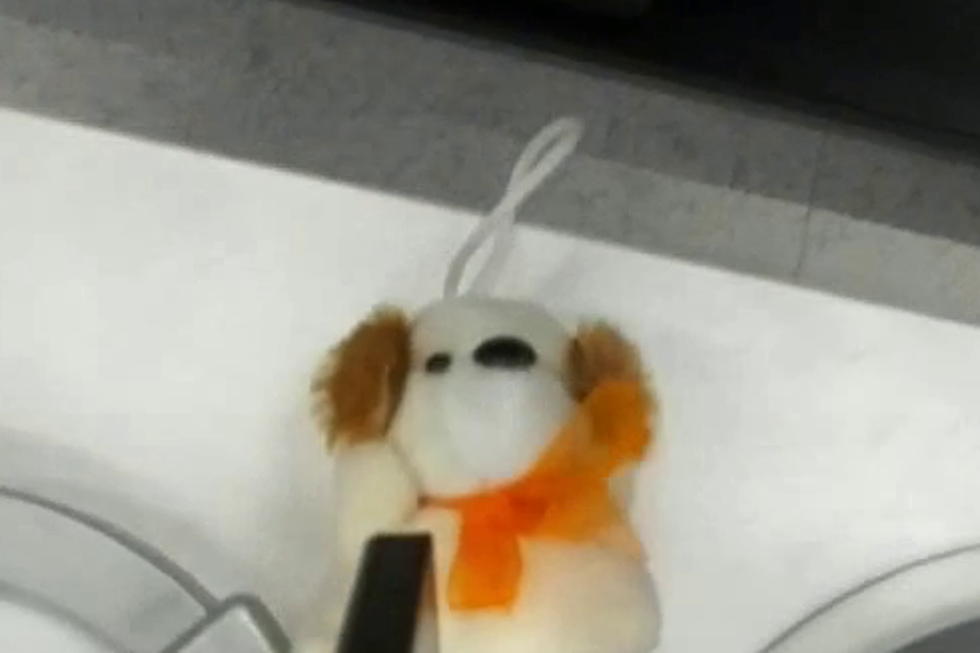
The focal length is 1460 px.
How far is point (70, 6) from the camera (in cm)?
80.0
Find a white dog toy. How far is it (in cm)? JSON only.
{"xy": [484, 406], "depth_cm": 20.7}
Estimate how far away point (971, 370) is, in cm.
25.7
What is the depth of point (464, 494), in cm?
20.7
